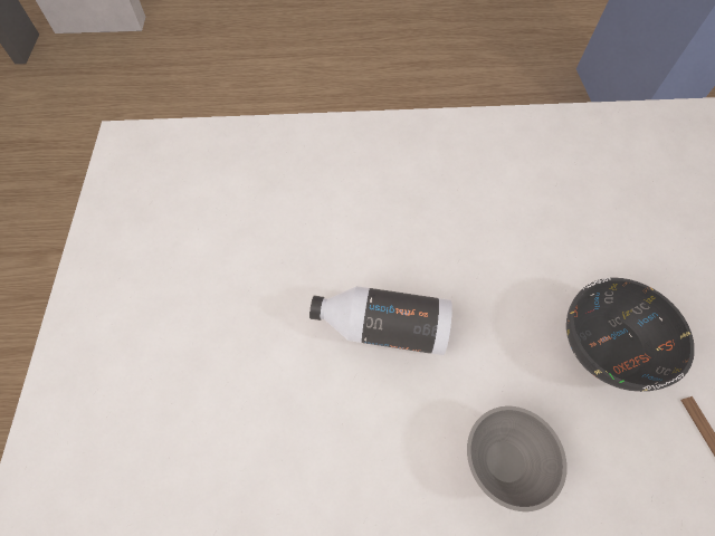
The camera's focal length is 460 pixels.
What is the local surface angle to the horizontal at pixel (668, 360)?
About 61 deg
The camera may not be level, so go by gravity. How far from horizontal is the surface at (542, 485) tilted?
About 56 deg
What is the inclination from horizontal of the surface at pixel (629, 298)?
About 65 deg
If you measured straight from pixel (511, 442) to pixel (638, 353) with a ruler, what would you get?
About 209 mm
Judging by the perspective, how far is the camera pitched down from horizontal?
About 60 deg
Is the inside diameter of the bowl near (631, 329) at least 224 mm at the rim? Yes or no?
No
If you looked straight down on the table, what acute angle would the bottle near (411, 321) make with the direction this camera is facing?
About 82 deg
